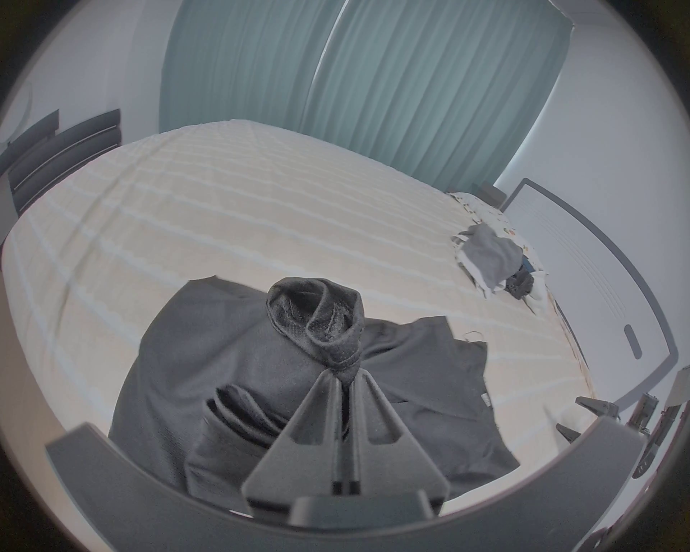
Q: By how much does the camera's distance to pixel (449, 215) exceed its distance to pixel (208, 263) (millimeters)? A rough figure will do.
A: About 530 millimetres
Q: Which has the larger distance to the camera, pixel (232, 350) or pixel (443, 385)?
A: Pixel (443, 385)
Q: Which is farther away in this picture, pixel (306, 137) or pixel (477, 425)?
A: Pixel (306, 137)
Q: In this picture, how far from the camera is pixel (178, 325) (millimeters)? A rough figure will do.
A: About 133 millimetres
